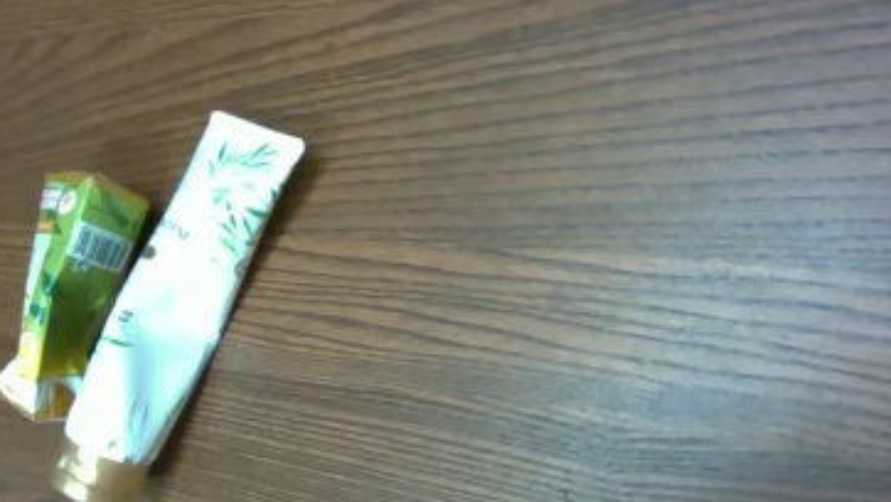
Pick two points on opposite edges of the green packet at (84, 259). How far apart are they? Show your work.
Actual size ≈ 10.8 cm
Edge pixels: (65, 376), (99, 175)
Apparent size = sqrt((99 - 65)^2 + (376 - 175)^2) = 204 px
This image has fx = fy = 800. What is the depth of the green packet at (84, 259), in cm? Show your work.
Distance = focal length * actual size / apparent size = 800 * 10.8 / 204 = 42.4 cm
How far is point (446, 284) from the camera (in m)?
0.376
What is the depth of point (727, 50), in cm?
32.7
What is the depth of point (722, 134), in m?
0.326
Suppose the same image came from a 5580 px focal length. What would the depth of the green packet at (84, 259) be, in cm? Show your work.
Distance = focal length * actual size / apparent size = 5580 * 10.8 / 204 = 295.4 cm
